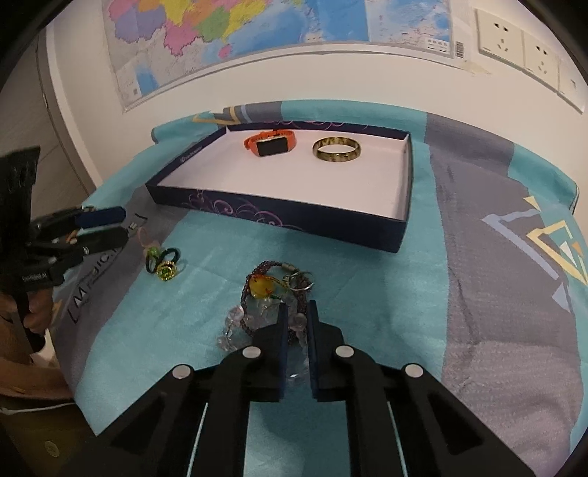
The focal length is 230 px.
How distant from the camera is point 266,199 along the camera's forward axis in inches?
6.58

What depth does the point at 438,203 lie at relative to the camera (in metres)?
0.184

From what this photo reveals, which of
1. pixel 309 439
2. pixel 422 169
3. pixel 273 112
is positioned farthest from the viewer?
pixel 273 112

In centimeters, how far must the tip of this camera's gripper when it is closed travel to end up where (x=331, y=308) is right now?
2.2

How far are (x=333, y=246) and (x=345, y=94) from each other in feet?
0.994

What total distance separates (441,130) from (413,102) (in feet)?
0.209

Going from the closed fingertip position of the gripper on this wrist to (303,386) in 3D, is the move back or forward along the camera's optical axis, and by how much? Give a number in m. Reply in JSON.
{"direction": "back", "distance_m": 0.023}

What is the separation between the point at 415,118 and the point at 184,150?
0.417 meters

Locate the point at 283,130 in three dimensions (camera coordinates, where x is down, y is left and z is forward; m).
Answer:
(-0.186, 0.018, 0.301)

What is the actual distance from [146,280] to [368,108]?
38.4 centimetres

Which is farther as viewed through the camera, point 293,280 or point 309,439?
point 293,280

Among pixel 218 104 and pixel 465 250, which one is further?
pixel 218 104

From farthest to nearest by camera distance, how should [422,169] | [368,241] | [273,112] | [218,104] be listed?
[218,104] → [273,112] → [422,169] → [368,241]

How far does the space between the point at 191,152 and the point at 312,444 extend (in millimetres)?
364

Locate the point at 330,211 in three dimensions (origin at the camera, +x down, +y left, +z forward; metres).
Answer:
(-0.029, -0.024, 0.150)

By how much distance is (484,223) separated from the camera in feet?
0.516

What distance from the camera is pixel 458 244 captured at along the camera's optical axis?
0.150 m

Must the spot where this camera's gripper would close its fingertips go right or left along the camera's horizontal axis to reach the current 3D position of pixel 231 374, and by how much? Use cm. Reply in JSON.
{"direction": "left", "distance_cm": 2.2}

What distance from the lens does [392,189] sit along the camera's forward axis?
7.97 inches

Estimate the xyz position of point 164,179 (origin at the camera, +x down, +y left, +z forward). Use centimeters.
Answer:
(-10.2, 17.9, 25.8)

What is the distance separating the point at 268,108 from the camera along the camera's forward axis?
1.174ft

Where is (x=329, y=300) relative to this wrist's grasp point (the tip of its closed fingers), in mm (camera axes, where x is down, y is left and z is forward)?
(-7, -20, 10)

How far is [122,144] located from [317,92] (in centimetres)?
81.4

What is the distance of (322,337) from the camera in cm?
9.0

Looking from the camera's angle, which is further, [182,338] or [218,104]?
[218,104]

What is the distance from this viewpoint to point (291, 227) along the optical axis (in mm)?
182

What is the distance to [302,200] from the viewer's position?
207 mm
